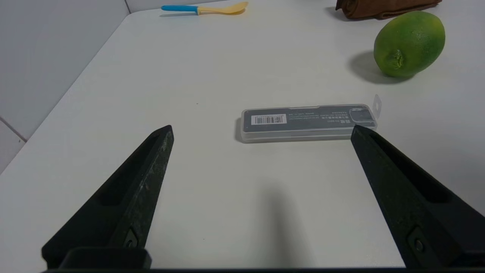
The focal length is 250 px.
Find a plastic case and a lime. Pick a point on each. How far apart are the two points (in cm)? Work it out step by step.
Plastic case: pixel (308, 122), depth ≈ 22.9 cm
Lime: pixel (409, 43), depth ≈ 24.5 cm
Offset across the image ≈ 13.4 cm
Depth offset = 24.5 - 22.9 = 1.6 cm
Distance = √(offset across the image² + depth offset²) = √(13.4² + 1.6²) = 13.5 cm
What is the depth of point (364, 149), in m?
0.108
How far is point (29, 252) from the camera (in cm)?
18.5
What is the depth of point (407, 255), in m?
0.080
